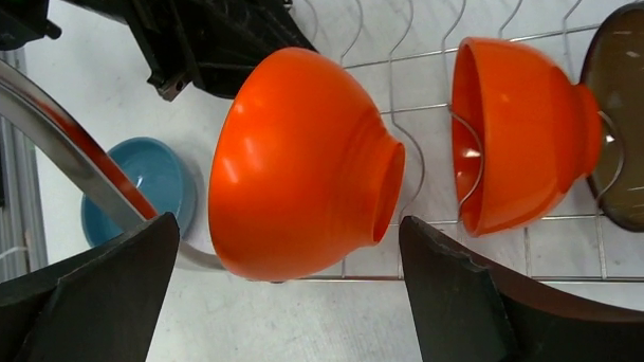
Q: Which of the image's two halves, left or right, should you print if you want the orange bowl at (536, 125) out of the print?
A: left
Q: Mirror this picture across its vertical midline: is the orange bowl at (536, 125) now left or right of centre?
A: left
